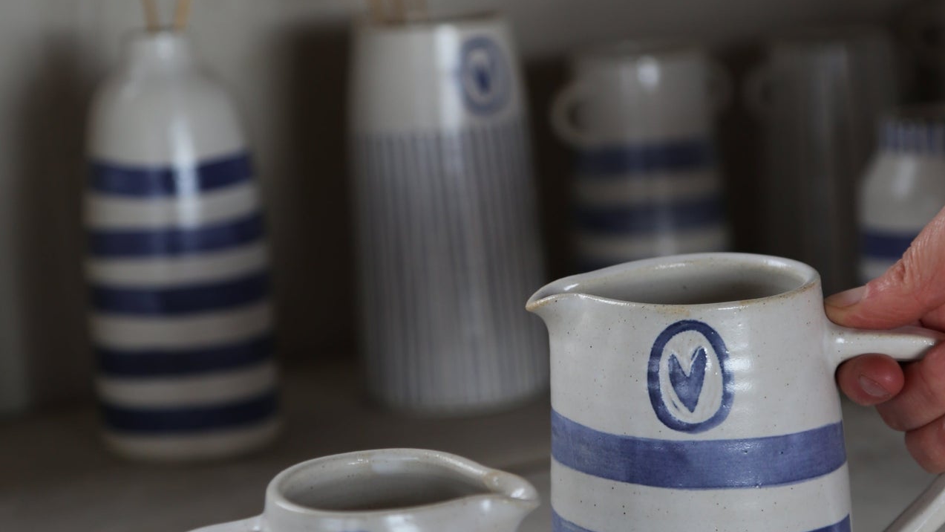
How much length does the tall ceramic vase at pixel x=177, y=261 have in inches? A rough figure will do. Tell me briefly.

About 7 inches.

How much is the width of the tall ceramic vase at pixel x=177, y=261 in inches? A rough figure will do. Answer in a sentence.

It's about 3 inches across.

